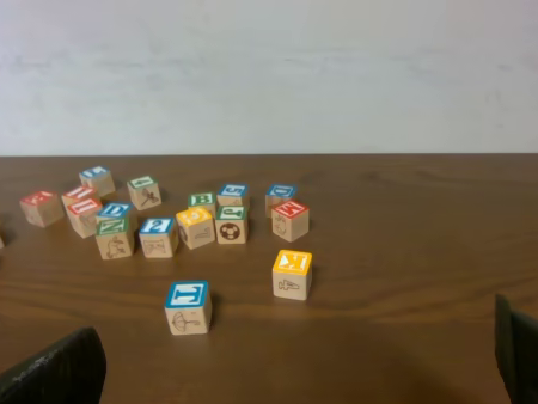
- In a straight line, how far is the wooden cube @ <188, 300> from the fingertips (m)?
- 0.223 meters.
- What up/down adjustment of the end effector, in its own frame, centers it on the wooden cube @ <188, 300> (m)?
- 0.115 meters down.
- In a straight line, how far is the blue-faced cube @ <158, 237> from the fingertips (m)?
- 0.313 meters.
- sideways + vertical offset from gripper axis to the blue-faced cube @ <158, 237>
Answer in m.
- 0.130 meters to the left, 0.108 meters down.
